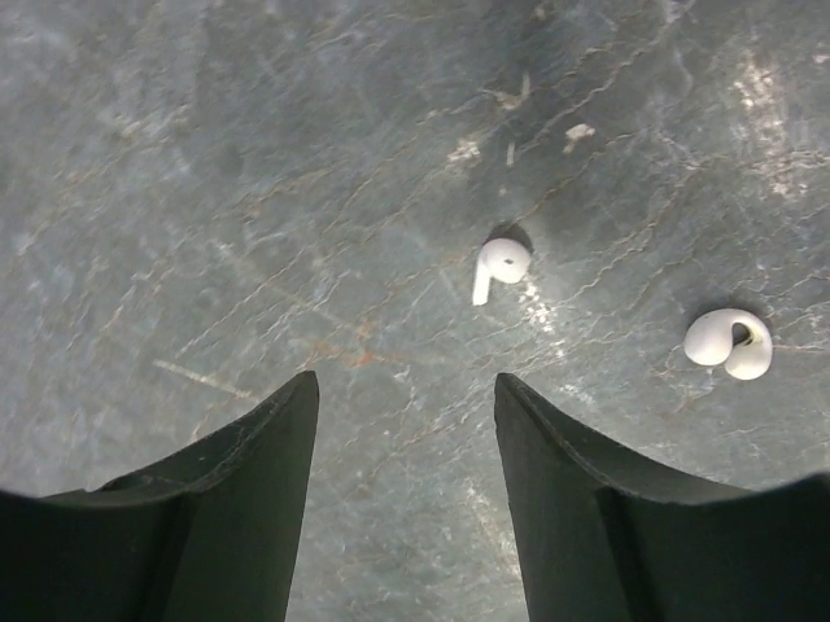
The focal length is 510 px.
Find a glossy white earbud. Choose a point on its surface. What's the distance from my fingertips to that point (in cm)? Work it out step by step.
Where the fingertips would meet: at (406, 382), depth ≈ 14.9 cm
Glossy white earbud: at (710, 346), depth ≈ 17.2 cm
Forward = object depth − fingertip depth = 17.2 − 14.9 = 2.3 cm
Right of the fingertips ≈ 10.3 cm
Down from the fingertips ≈ -0.9 cm
Distance = √(forward² + right² + down²) = √(2.3² + 10.3² + (-0.9)²) = 10.6 cm
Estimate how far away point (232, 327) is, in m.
0.26
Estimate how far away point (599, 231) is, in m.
0.18
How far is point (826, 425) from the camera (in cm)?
18.5
